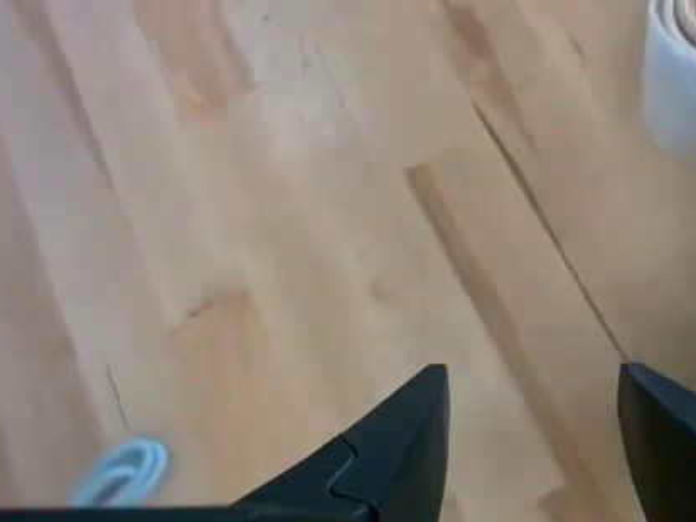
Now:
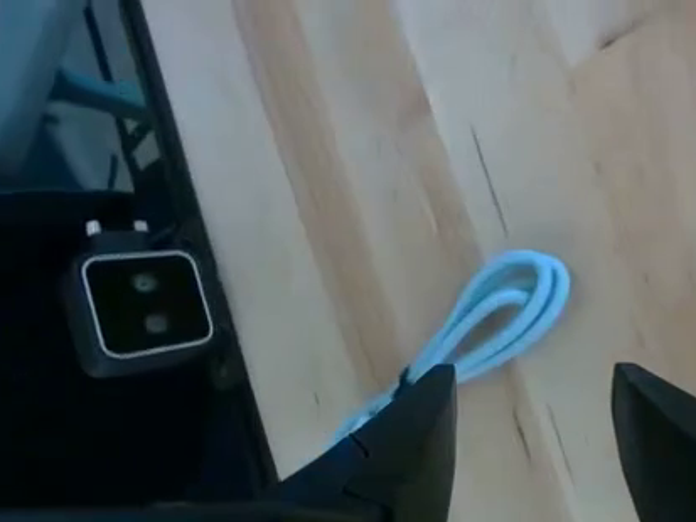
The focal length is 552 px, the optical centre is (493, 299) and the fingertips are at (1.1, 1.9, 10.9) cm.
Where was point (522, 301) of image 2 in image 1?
[131, 473]
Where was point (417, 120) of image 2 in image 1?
[64, 357]
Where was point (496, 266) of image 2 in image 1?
[116, 453]
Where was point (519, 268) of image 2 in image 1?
[132, 452]
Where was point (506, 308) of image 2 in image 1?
[120, 479]
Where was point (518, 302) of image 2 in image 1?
[129, 474]
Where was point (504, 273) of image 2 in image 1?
[121, 457]
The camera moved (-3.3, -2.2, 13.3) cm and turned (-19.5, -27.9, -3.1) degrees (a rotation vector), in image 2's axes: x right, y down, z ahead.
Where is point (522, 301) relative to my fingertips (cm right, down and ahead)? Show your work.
In image 1: (131, 473)
Lens distortion: too large to triangulate
Depth ≈ 14.9 cm
Right of the camera = (x - centre x) × depth / focal length = (522 - 493) × 14.9 / 552 = 0.8 cm
Down from the camera = (y - centre y) × depth / focal length = (301 - 299) × 14.9 / 552 = 0.1 cm
Offset = (right, down, depth) - fingertips = (0.8, 0.1, 14.9) - (1.1, 1.9, 10.9) = (-0.3, -1.8, 4.0) cm
Would the fingertips close on that exact spot? no
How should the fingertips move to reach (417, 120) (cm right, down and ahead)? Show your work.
In image 1: (64, 357)
Lens distortion: small
With the camera's turn undone = (64, 357) rotated by (19.5, 27.9, 3.1) degrees = (395, 158)
Parallax in y = 158 - 120 = 38 px
Pixels from centre = 158 - 299 = -141 px
Depth = (focal length × move down - pixels from centre × move ahead) / parallax = (552 × (-2.2) - (-141) × 13.3) / 38 = (-1214.4 - (-1875.3)) / 38 = 660.9 / 38 = 17.4 cm
Right of the camera = (x - centre x) × depth / focal length = (417 - 493) × 17.4 / 552 = -2.4 cm
Down from the camera = (y - centre y) × depth / focal length = (120 - 299) × 17.4 / 552 = -5.6 cm
Offset = (right, down, depth) - fingertips = (-2.4, -5.6, 17.4) - (1.1, 1.9, 10.9) = (-3.5, -7.5, 6.5) cm
Would the fingertips close on that exact spot? no
